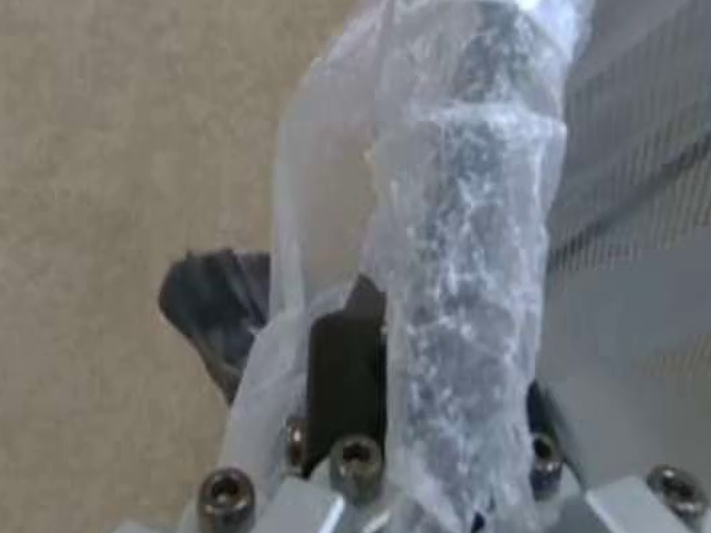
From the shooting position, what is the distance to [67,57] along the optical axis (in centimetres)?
48.9

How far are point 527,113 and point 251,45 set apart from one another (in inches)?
18.42

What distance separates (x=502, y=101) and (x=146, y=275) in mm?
387

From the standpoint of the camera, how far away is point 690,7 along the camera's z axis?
171 mm

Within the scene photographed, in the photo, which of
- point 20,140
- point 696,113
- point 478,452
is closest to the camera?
point 478,452

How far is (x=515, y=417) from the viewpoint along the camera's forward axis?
9.3 centimetres

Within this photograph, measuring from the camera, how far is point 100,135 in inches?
18.60

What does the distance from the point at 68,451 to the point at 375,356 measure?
13.09 inches

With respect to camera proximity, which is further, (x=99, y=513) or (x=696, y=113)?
(x=99, y=513)

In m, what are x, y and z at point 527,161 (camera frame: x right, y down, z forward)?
(0.025, -0.011, 0.094)

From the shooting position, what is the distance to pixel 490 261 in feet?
0.300

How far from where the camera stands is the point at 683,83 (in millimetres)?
188

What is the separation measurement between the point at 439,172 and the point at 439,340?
1.8 cm

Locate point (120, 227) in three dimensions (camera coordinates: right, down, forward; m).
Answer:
(-0.163, -0.020, 0.452)

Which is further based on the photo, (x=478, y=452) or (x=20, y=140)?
(x=20, y=140)

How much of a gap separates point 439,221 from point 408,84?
21mm

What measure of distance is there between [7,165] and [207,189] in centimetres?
13.7

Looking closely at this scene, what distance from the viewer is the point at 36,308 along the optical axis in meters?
0.413

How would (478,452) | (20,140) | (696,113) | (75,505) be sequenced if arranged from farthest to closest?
(20,140), (75,505), (696,113), (478,452)

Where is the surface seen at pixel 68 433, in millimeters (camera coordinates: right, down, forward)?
(-174, 77, 389)

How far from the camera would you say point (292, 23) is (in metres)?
0.553

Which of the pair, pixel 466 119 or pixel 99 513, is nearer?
pixel 466 119

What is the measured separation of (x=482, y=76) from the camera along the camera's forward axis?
9.5cm
